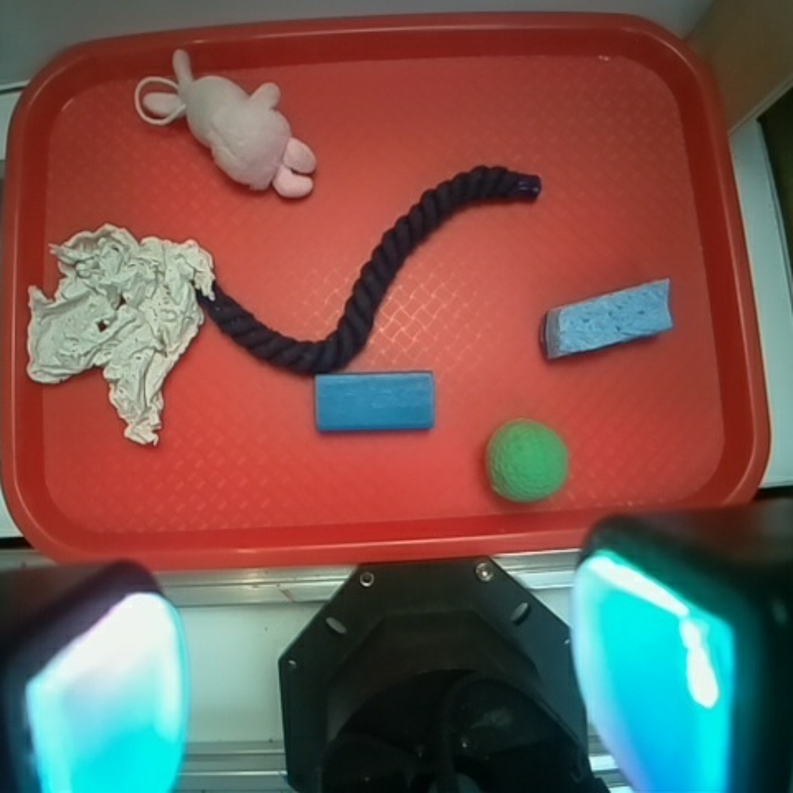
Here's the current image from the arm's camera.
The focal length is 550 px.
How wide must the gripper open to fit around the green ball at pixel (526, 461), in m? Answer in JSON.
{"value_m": 0.039}

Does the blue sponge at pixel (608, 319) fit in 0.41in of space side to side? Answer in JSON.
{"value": false}

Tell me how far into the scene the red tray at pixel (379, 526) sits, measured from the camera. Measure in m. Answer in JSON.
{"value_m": 0.287}

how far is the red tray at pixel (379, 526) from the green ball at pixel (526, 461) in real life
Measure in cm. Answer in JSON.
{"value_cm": 8.4}

